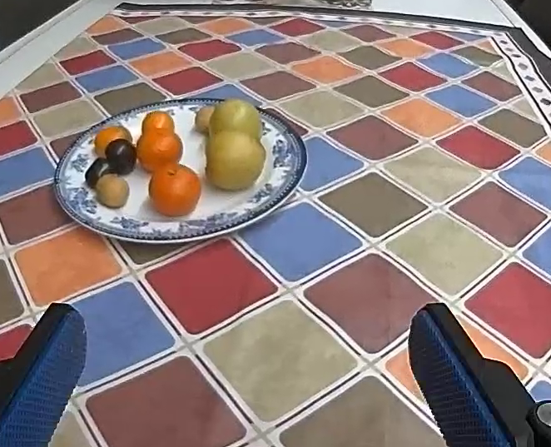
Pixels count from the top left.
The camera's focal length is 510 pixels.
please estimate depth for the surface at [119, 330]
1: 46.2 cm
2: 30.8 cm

2

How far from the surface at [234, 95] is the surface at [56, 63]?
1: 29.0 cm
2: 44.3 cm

1

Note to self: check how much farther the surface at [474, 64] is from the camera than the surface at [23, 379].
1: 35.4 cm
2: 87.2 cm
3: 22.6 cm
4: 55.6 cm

4

